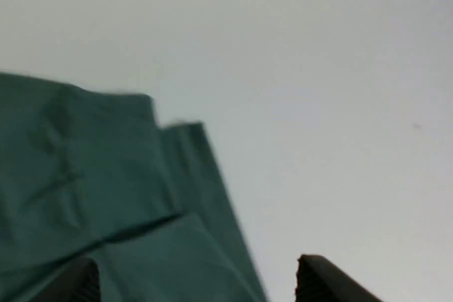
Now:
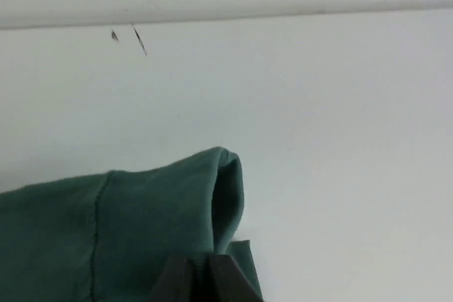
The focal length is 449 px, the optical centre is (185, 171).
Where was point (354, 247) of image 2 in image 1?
[314, 138]
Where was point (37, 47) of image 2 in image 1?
out of view
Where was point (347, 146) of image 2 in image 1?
[306, 52]
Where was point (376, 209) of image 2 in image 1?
[331, 106]
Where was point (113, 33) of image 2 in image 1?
out of view
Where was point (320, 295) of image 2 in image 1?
[288, 177]
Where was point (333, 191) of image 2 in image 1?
[295, 92]
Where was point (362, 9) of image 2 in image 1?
out of view
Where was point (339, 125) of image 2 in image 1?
[299, 35]
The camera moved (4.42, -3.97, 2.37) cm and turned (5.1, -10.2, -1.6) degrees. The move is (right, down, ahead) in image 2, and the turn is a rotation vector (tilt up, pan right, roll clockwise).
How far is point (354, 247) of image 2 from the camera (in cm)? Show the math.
Match in image 1: (314, 138)
Lens distortion: small
With the camera's turn undone = (314, 138) rotated by (-5.1, 10.2, 1.6) degrees = (406, 182)
Disparity in y = 182 − 247 = -65 px
Pixels from centre = 182 − 171 = 11 px
Depth = (focal length × move down − pixels from centre × move ahead) ÷ disparity = (449 × (-3.97) − 11 × 2.37) ÷ (-65) = (-1782.53 − 26.07) ÷ (-65) = -1808.6 ÷ (-65) = 27.8 cm
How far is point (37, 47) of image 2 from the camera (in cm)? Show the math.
Match in image 1: out of view, so can't triangulate
Estimated depth ≈ 33.0 cm
